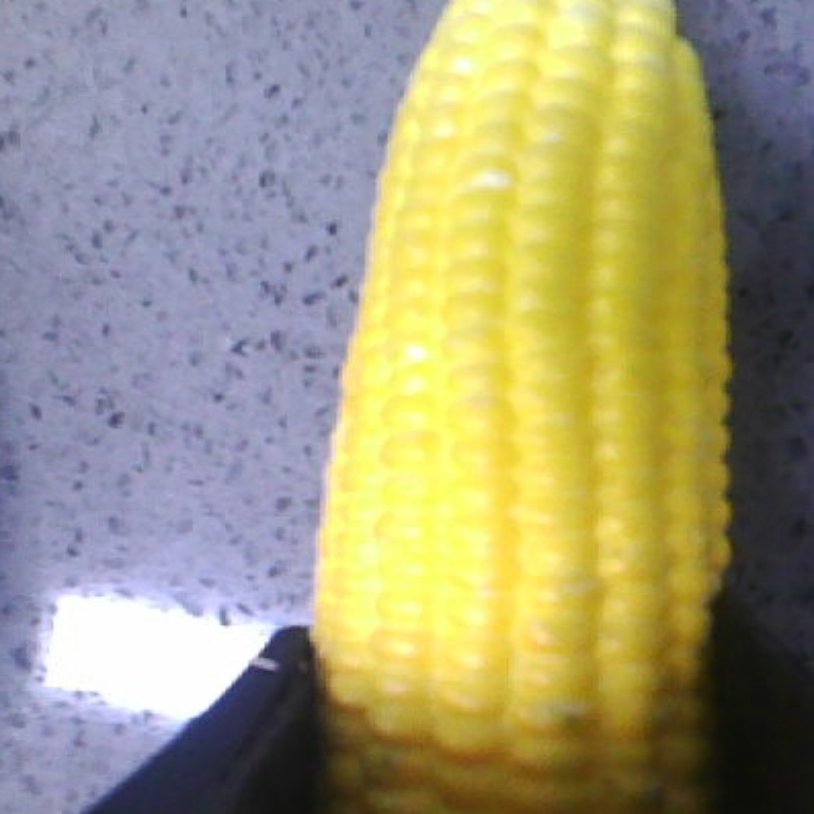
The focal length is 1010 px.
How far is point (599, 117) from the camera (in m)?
0.116
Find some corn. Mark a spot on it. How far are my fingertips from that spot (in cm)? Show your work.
Where the fingertips would meet: pixel (523, 698), depth ≈ 11.7 cm
Corn: pixel (525, 546), depth ≈ 10.6 cm
Forward = object depth - fingertip depth = 10.6 - 11.7 = -1.1 cm
Right of the fingertips ≈ 0.0 cm
Down from the fingertips ≈ -1.9 cm
Distance = √(forward² + right² + down²) = √((-1.1)² + 0.0² + (-1.9)²) = 2.2 cm
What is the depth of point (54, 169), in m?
0.161
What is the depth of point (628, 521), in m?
0.108
